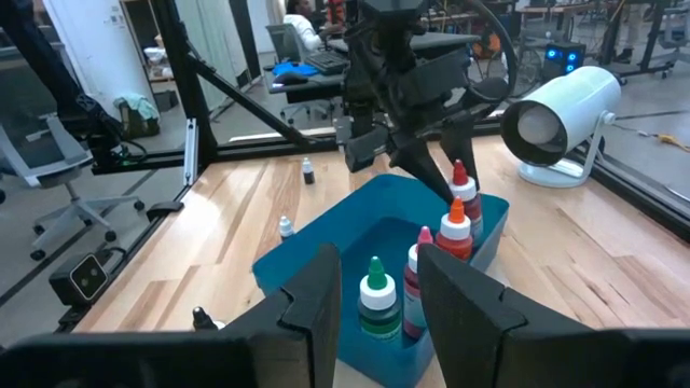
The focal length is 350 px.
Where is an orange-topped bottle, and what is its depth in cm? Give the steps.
Pixel: (454, 237)
Edges: (440, 229), (470, 229)
Size in pixels = 470 − 440 = 30 px
True size ≈ 2.6 cm
Depth = focal length × true size ÷ size in pixels = 350 × 2.6 ÷ 30 = 30.3 cm
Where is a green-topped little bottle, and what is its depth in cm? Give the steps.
Pixel: (380, 303)
Edges: (360, 298), (396, 298)
Size in pixels = 396 − 360 = 36 px
True size ≈ 2.7 cm
Depth = focal length × true size ÷ size in pixels = 350 × 2.7 ÷ 36 = 26.3 cm
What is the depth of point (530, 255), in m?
0.424
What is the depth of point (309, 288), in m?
0.075
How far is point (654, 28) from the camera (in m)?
3.736
